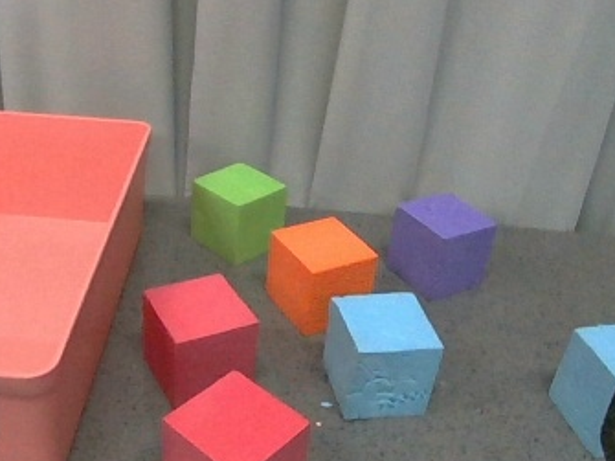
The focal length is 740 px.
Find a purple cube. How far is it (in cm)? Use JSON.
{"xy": [439, 243], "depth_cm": 58.4}
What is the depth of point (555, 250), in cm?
69.5
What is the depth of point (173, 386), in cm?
47.9
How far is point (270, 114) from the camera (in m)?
0.684
